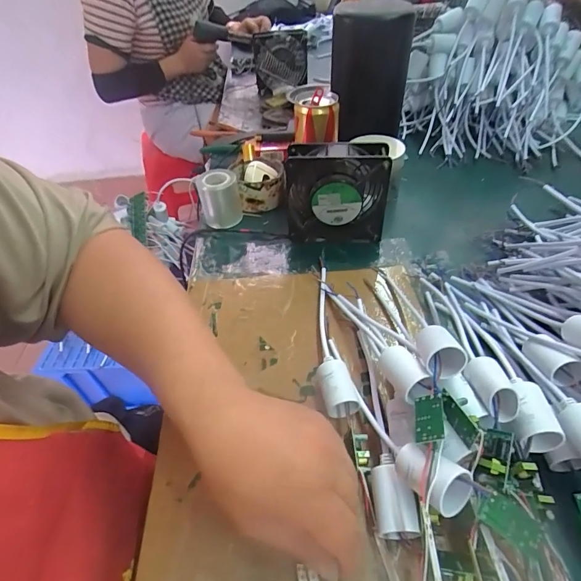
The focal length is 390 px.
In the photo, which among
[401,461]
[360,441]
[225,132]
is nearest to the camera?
[401,461]

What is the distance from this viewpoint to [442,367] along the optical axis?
0.932ft

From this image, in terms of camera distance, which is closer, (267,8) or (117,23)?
(117,23)

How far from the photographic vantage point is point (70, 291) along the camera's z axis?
0.312 metres

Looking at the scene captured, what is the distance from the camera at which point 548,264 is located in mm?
381

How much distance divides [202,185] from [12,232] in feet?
0.882

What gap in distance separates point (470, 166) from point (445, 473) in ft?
1.823

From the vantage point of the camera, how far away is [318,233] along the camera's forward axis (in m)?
0.510

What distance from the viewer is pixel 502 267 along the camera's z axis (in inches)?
16.49

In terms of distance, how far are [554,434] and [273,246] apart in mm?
365

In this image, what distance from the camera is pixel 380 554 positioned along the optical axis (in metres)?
0.265

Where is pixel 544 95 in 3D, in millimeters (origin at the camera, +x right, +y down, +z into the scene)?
(417, -319, 634)

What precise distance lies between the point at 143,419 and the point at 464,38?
769mm

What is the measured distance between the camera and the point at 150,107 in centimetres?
120.5

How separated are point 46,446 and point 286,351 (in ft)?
0.696

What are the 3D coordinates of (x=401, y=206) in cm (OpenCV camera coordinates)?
(16.6, -12.4, 57.5)

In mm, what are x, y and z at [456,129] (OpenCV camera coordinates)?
(305, -296, 712)

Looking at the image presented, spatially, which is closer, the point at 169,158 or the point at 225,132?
the point at 225,132

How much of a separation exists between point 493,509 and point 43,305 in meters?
0.348

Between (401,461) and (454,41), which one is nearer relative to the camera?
(401,461)

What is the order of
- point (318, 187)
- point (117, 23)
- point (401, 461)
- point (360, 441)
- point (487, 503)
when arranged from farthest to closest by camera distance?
point (117, 23) > point (318, 187) > point (360, 441) > point (401, 461) > point (487, 503)

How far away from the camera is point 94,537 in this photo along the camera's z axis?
27.3 cm

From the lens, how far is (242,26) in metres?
1.173
